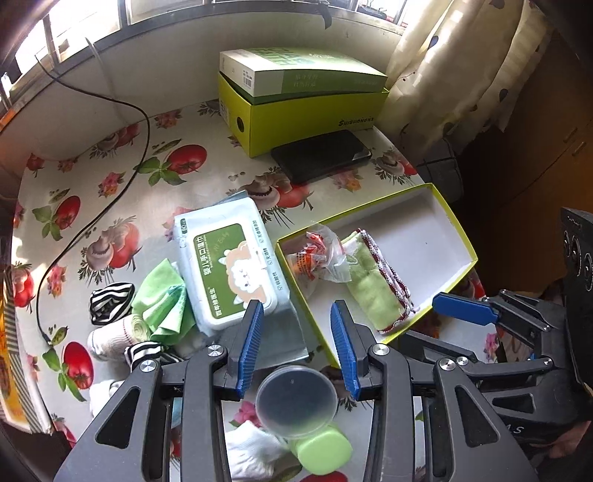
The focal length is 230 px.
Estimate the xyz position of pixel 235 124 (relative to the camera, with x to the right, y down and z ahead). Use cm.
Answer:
(-9.4, -19.6, 31.4)

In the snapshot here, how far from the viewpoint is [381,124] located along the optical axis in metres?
0.413

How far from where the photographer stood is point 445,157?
612 mm

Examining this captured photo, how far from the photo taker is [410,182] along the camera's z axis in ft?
1.187

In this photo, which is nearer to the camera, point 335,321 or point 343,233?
point 335,321

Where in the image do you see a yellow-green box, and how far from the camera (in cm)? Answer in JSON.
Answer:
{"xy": [296, 122], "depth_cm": 30.5}

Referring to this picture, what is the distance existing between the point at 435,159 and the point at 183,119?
2.366 ft

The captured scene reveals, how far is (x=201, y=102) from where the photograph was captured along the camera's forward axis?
360 mm

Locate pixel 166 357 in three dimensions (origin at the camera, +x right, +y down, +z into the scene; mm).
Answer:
(-117, 99, 168)

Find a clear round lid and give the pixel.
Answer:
(296,396)

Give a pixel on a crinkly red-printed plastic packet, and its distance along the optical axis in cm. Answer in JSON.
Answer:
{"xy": [315, 256], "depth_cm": 23.8}

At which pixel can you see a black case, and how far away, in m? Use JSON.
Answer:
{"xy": [322, 155], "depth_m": 0.337}

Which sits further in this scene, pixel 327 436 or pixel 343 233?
pixel 343 233

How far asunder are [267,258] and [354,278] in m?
0.101

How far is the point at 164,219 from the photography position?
0.267 metres

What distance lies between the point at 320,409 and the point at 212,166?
1.103 feet

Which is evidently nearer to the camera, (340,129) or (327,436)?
(327,436)

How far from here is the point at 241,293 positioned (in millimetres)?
182

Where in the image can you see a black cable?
(106, 208)

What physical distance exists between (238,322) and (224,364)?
10.2cm

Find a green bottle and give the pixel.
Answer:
(322, 452)

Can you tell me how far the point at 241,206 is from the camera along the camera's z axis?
0.731ft

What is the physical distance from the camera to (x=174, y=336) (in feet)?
0.599
